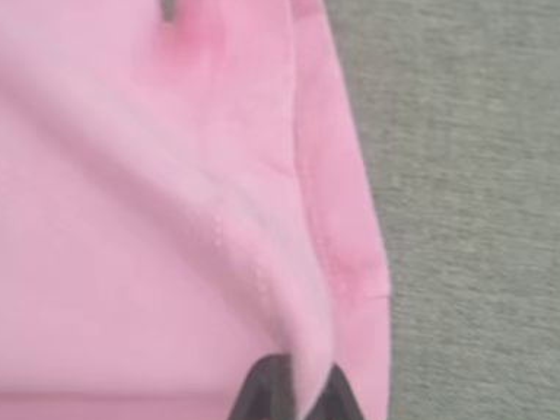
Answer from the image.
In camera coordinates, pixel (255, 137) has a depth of 14 cm.
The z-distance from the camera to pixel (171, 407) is 13 cm.
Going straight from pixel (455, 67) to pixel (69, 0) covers 9 cm.
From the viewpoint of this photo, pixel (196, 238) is 13 cm away.
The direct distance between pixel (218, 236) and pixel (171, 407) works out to 3 cm.
